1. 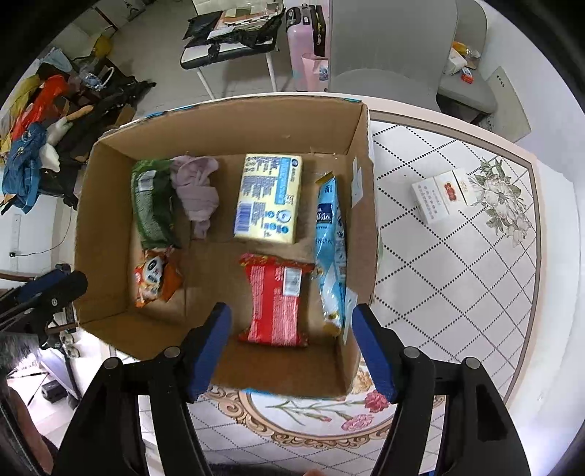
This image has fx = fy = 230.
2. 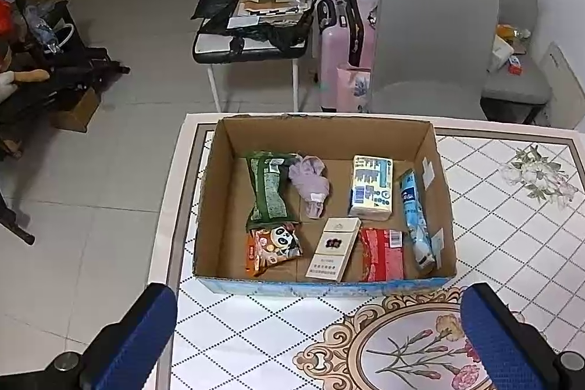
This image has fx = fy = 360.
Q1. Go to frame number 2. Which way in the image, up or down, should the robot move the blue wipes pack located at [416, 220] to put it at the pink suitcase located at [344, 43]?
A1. up

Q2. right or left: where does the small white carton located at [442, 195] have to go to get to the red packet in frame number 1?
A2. left

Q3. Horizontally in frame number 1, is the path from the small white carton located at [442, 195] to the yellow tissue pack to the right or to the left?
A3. left

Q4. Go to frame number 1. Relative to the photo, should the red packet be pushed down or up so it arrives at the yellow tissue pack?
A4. up

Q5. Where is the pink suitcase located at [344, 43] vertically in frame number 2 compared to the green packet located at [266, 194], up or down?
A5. up

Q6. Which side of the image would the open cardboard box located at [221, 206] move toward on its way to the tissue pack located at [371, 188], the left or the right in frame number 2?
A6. right

